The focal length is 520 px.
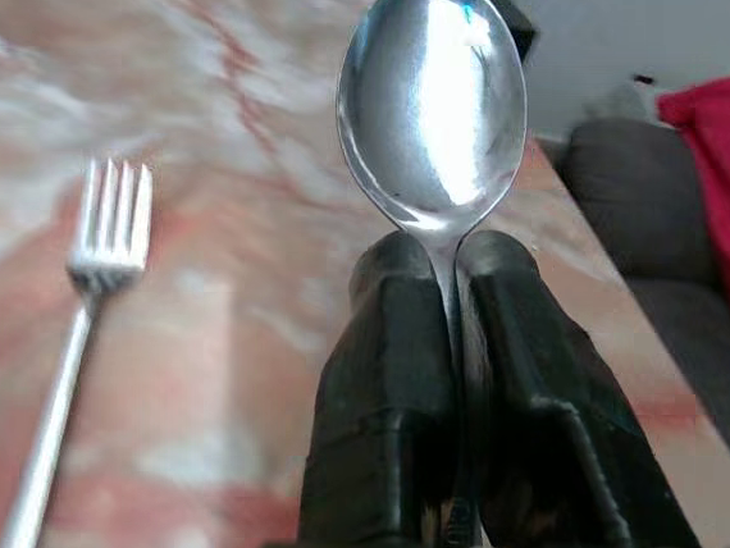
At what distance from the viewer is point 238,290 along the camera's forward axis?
192mm

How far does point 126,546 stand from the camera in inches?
5.06

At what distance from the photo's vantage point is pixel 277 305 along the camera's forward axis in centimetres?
19.3

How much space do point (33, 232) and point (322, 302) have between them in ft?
0.35

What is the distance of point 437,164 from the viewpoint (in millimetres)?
107

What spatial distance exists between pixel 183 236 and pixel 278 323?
0.05 m

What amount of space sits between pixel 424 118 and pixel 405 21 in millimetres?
22

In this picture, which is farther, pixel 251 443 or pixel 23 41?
pixel 23 41

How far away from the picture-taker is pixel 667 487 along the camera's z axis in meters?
0.07

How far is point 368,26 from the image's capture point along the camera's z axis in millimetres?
110

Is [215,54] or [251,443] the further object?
[215,54]

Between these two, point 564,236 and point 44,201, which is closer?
point 44,201

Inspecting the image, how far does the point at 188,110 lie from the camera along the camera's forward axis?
25.9cm

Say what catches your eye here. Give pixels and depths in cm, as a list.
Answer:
- fork (74, 350): 15.6 cm
- spoon (434, 99): 10.8 cm

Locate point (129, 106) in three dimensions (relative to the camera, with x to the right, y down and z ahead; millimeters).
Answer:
(-114, -81, 248)

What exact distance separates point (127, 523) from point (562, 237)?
234 mm

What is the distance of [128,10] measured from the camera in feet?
1.01

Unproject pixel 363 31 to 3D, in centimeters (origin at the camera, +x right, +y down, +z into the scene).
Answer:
(0.0, -5.2, 11.1)
